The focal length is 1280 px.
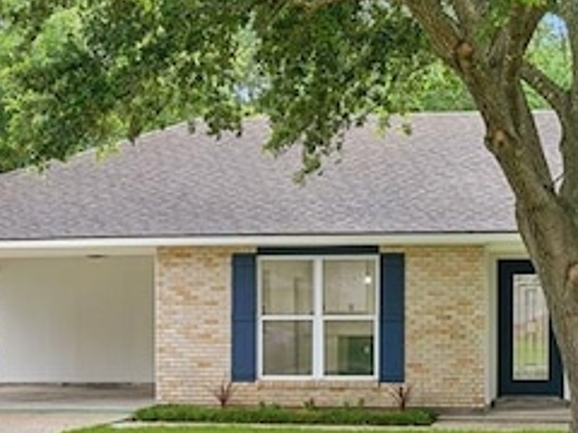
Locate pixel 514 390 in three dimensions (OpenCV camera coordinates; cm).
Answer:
(331, 258, 1864)

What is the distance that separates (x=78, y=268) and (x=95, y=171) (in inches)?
124

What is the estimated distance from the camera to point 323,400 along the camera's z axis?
17656mm

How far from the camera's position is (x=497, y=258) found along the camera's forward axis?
1852 cm

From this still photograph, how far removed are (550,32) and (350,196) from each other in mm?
6396

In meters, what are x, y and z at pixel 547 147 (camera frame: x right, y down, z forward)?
(3.91, -1.05, 19.16)

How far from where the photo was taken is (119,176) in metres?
20.6

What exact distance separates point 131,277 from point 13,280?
2.19 m

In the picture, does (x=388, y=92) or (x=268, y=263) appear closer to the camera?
(x=388, y=92)

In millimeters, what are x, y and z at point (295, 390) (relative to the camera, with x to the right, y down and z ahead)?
(89, 2400, 17746)

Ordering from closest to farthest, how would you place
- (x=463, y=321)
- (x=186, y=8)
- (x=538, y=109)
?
1. (x=186, y=8)
2. (x=463, y=321)
3. (x=538, y=109)

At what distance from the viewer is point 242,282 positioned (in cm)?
1792

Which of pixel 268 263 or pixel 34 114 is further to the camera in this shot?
pixel 268 263

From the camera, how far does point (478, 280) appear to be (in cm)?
1714

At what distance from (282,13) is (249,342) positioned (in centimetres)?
691

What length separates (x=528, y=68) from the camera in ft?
39.1

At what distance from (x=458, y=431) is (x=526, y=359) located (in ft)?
14.3

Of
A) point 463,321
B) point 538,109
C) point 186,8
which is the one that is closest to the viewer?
point 186,8

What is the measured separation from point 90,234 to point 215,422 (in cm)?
325

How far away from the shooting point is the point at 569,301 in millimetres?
11119

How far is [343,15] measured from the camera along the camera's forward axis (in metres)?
12.9

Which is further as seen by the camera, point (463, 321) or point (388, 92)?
point (463, 321)

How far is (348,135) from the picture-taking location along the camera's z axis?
2167cm
